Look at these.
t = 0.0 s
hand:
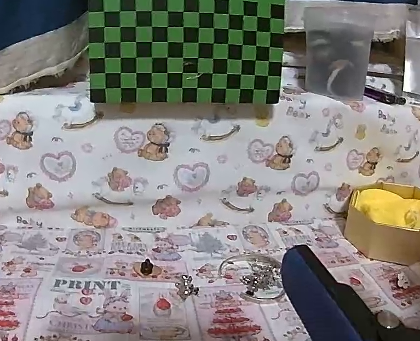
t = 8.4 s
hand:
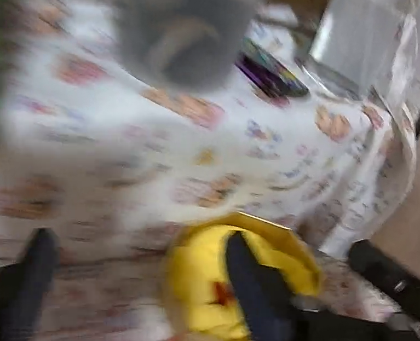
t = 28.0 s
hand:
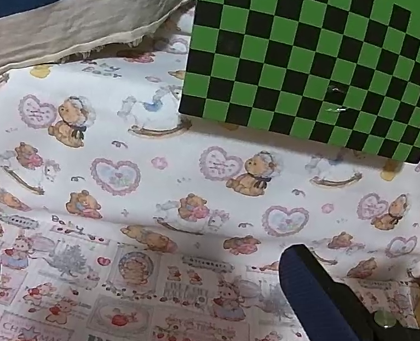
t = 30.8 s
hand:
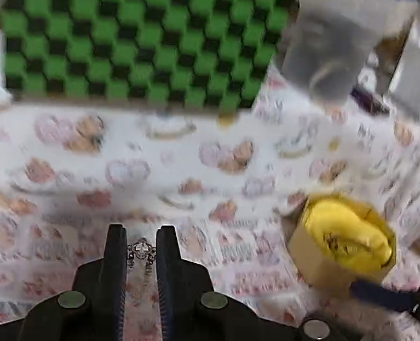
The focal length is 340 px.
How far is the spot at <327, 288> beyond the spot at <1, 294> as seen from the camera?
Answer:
Around 4.3 inches.
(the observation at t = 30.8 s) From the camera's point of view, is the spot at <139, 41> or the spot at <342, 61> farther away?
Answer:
The spot at <342, 61>.
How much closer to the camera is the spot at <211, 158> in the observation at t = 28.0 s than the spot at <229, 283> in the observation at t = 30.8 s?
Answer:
2.6 inches.
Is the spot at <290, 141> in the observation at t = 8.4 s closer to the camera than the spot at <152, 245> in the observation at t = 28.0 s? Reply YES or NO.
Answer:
YES.
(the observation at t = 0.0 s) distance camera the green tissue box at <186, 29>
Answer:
Around 10.4 inches.
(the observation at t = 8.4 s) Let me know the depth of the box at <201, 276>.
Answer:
Around 9.4 inches.
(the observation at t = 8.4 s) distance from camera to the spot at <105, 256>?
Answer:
Around 9.6 inches.
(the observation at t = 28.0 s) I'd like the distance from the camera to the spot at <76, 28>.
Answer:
Around 7.8 inches.
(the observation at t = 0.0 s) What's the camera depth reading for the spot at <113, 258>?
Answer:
Around 11.3 inches.
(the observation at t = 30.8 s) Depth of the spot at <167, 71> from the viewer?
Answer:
Around 7.9 inches.
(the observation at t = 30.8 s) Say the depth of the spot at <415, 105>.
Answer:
Around 15.9 inches.
